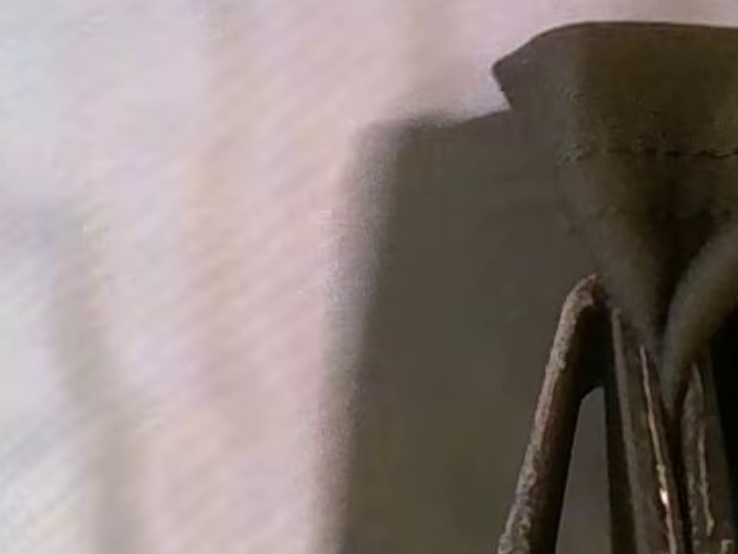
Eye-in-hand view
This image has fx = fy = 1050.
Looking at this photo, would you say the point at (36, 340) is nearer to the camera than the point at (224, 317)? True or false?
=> False
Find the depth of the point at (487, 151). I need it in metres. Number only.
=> 0.240
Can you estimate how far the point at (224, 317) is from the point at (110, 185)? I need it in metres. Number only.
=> 0.063
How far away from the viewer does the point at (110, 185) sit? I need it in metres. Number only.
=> 0.327
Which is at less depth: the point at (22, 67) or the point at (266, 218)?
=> point at (266, 218)
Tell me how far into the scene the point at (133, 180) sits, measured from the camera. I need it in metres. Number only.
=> 0.321
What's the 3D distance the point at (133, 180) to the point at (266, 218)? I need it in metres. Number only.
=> 0.055
